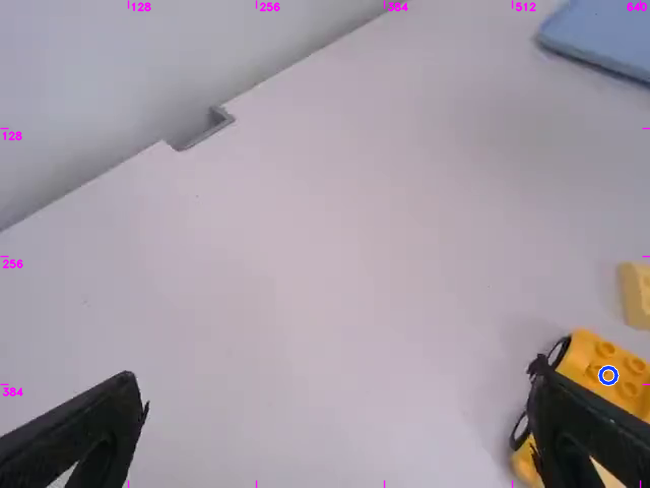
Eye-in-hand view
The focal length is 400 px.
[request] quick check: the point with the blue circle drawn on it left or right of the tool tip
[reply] right
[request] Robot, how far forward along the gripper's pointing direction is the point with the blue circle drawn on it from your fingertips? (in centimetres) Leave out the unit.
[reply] 9.5
